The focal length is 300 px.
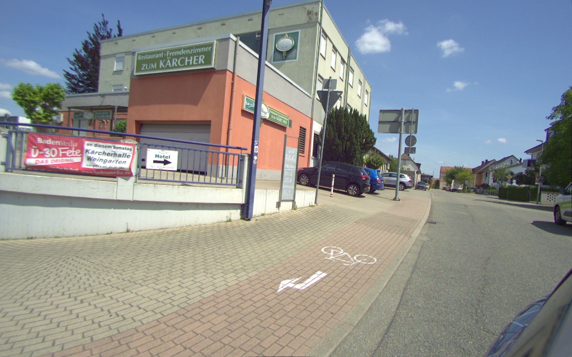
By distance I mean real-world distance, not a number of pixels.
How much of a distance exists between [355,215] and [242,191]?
3427mm

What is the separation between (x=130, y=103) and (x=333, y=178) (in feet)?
33.1

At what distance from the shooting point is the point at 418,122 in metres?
15.5

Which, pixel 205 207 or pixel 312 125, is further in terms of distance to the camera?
pixel 312 125

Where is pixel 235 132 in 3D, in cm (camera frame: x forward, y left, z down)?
(1193, 187, -167)

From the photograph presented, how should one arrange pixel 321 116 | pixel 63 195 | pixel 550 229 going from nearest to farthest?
pixel 63 195
pixel 550 229
pixel 321 116

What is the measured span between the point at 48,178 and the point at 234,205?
12.2 ft

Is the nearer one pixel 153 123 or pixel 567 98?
pixel 153 123

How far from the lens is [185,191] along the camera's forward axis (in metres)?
6.34

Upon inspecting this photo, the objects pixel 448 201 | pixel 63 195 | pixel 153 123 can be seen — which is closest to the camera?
pixel 63 195

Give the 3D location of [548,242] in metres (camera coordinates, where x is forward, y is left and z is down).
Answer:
(7.18, -6.47, 1.56)

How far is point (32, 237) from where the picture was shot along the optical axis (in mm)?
5789

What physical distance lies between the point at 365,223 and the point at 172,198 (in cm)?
476

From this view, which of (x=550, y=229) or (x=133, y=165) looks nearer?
(x=133, y=165)

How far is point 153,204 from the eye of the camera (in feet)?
20.4

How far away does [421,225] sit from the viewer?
862 centimetres

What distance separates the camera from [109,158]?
230 inches

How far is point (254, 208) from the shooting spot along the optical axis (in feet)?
24.5

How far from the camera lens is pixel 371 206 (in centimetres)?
1142

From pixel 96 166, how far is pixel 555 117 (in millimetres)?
33075

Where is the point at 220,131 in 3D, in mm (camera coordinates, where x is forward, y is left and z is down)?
(11208, 2344, -1609)

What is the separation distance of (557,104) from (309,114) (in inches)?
741

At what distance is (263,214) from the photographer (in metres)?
7.61
